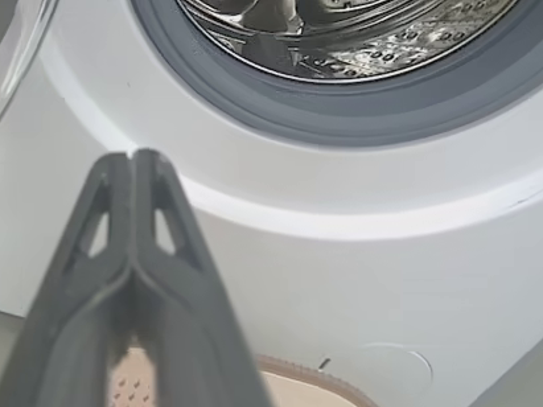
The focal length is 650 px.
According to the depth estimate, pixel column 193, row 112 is 50.5 centimeters from the camera.
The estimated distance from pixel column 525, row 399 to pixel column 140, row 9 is 71.4 centimeters.
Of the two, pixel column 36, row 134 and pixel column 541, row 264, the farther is pixel column 541, row 264.
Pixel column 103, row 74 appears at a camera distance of 48.0 centimeters.
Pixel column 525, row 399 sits 90.2 centimeters from the camera.
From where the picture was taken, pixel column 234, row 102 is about 50.2 centimeters away.
